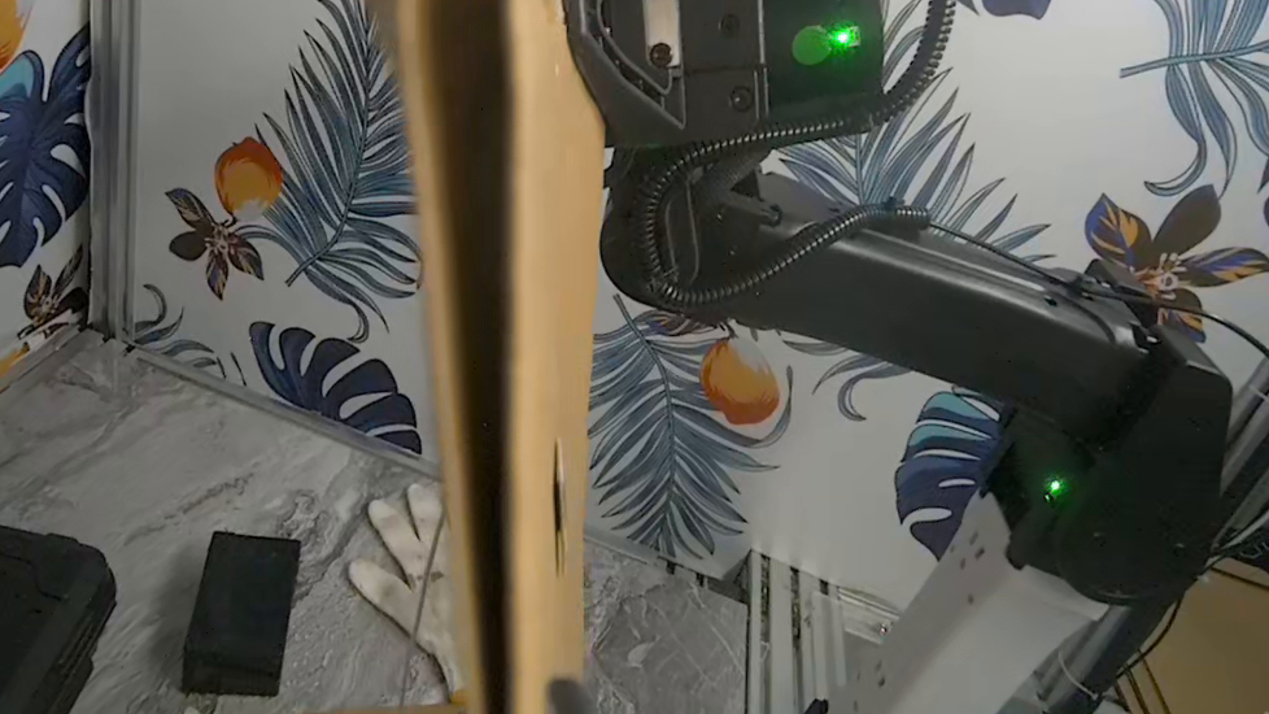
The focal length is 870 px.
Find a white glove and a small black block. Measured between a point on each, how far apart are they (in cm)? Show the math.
White glove: pixel (413, 527), depth ≈ 80.2 cm
Small black block: pixel (248, 577), depth ≈ 68.1 cm
Gap across the image ≈ 11.2 cm
Depth gap = 80.2 − 68.1 = 12.1 cm
Total distance = √(gap across the image² + depth gap²) = √(11.2² + 12.1²) = 16.5 cm
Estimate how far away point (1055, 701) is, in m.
0.780
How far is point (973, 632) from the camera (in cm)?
45.9
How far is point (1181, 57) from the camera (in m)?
0.613
